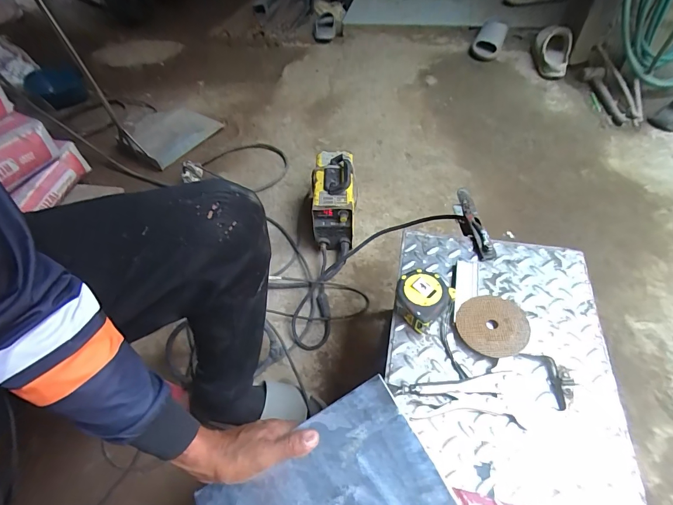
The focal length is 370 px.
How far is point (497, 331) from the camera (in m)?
0.53
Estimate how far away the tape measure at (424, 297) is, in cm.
55.1
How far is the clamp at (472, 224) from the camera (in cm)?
66.7
